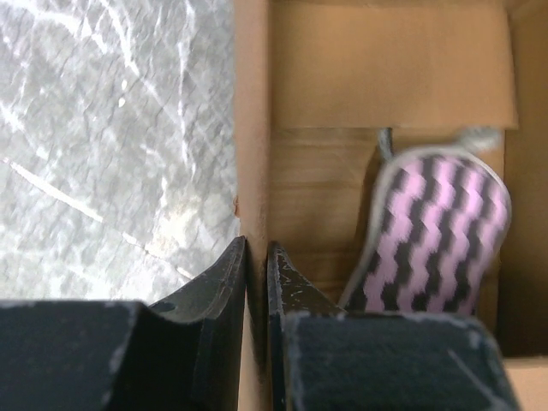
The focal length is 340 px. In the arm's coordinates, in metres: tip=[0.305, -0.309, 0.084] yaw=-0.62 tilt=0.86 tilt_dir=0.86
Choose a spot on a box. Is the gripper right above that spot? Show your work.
Box: pixel (331, 70)
Going straight down, the gripper lands at: (254, 232)
Gap right in the picture: about 0.043 m
Gap up in the picture: about 0.096 m
Picture right, in the arm's axes = (cos(yaw), sin(yaw)) = (cos(-0.62), sin(-0.62)) = (0.814, -0.581)
Picture up, in the arm's axes = (-sin(yaw), cos(yaw)) = (0.581, 0.814)
Move = gap right * picture right + gap up * picture up = 0.043 * (0.814, -0.581) + 0.096 * (0.581, 0.814) = (0.091, 0.053) m
Goal = tip + move = (0.305, -0.309) + (0.091, 0.053) = (0.396, -0.256) m
Length of the move = sqrt(0.091^2 + 0.053^2) = 0.105 m
Lined up (within 0.02 m)? 0.105 >= 0.02, so no
